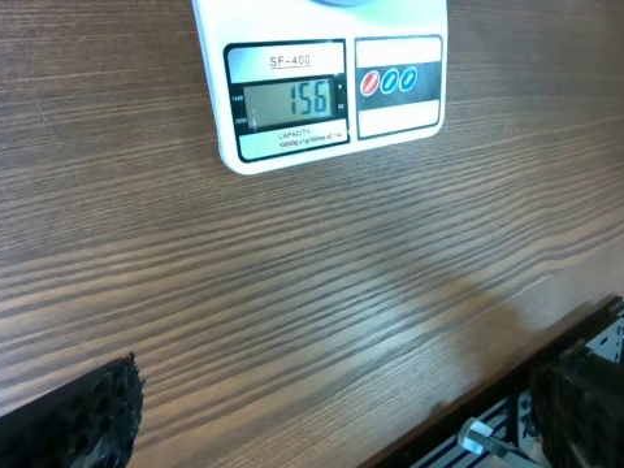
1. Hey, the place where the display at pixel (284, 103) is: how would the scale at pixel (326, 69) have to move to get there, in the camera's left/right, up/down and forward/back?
left: 21 millimetres, down: 20 millimetres, back: 7 millimetres
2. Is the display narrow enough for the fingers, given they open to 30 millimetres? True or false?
true
